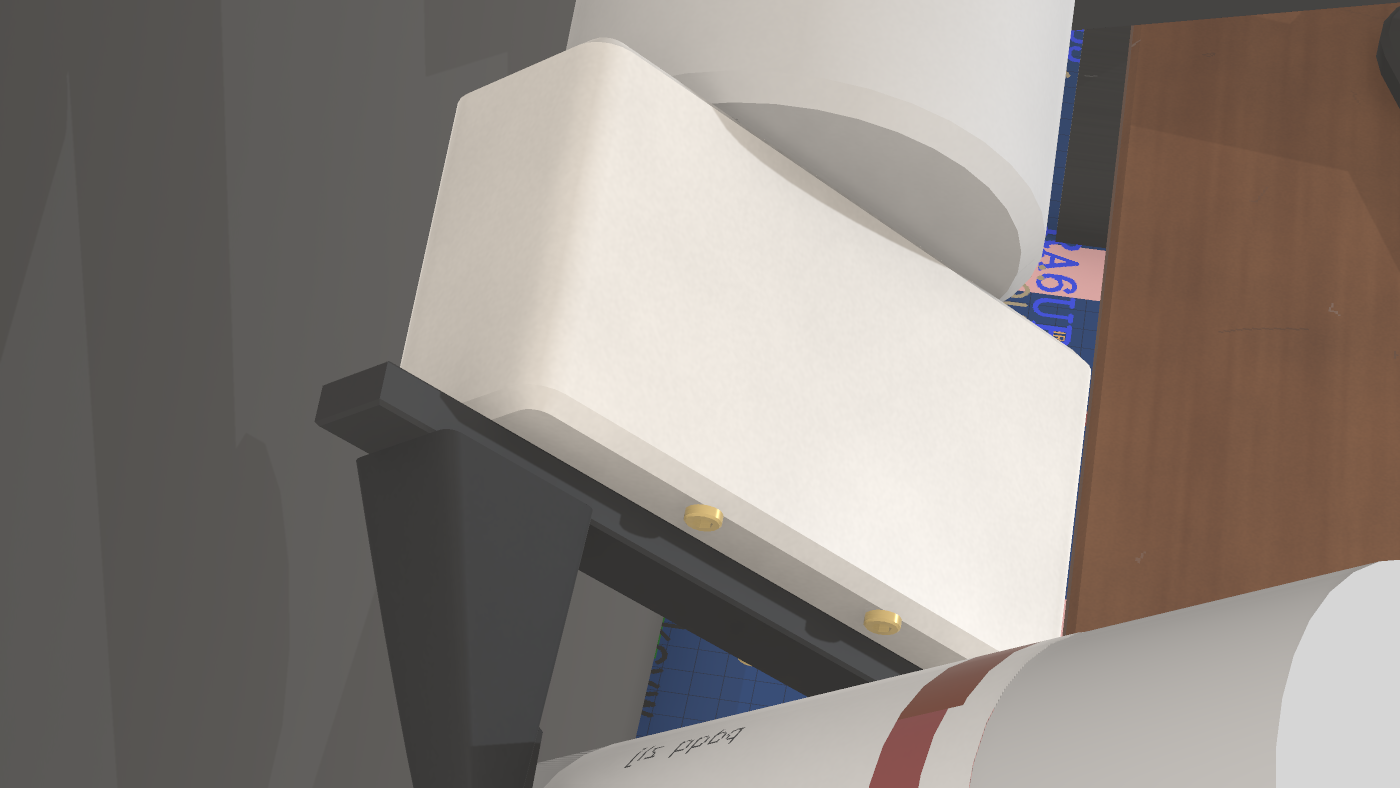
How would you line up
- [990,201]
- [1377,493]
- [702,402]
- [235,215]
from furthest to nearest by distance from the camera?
[1377,493] → [235,215] → [990,201] → [702,402]

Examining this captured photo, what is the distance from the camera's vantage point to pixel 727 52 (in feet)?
1.51

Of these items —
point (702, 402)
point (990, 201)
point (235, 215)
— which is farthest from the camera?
point (235, 215)

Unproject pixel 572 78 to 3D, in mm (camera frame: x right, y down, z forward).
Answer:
(-16, -40, 448)

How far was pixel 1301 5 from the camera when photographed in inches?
32.82

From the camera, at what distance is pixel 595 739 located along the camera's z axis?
4.681 ft

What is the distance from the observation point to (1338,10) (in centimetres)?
96.3

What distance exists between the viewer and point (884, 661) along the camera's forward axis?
472mm

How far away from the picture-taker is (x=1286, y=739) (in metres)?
0.34

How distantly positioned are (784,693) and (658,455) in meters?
1.19

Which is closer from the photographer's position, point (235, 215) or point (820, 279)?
point (820, 279)

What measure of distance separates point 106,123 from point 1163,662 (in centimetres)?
26.2

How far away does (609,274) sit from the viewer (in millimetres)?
437

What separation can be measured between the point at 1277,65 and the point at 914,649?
50.2 centimetres

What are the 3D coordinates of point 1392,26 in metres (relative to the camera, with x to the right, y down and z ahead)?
(0.185, -0.098, 0.941)

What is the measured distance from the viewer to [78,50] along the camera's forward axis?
0.55m

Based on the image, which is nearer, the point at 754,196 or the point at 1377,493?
the point at 754,196

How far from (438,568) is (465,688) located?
1.5 cm

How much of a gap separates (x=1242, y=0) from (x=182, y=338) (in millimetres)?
303

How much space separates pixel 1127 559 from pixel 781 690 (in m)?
0.82

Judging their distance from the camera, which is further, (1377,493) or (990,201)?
(1377,493)

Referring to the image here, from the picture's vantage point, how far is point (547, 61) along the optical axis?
0.45 meters

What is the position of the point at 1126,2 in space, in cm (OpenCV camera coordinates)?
(10.0, -9.1, 82.3)
